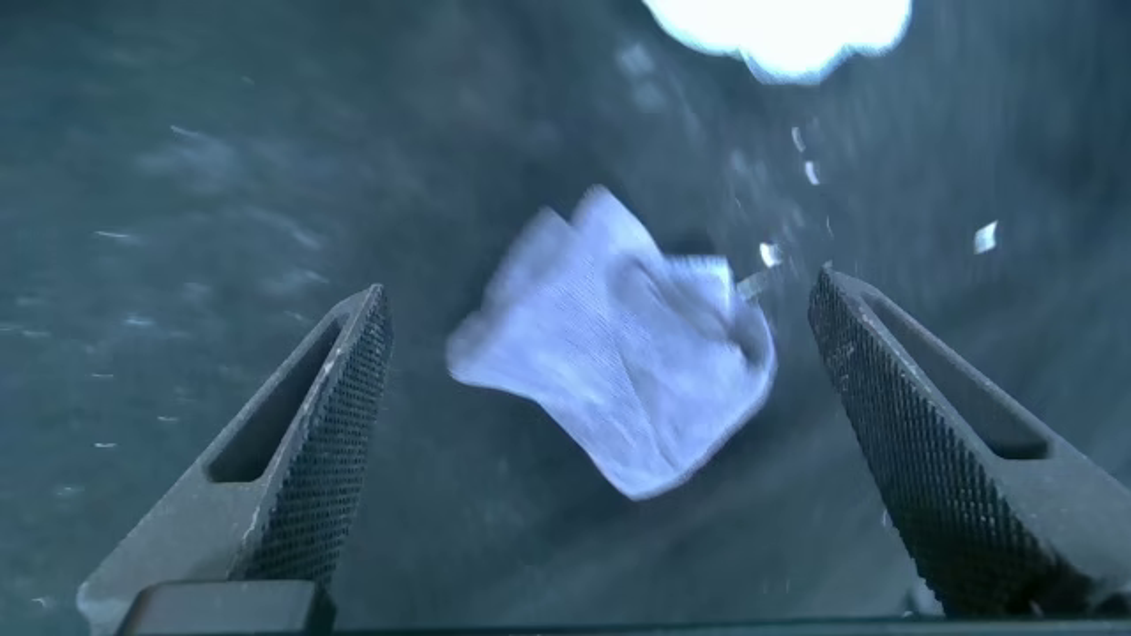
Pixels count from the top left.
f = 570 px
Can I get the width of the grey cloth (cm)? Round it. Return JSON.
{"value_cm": 12}
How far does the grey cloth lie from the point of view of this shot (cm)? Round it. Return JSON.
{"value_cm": 20}
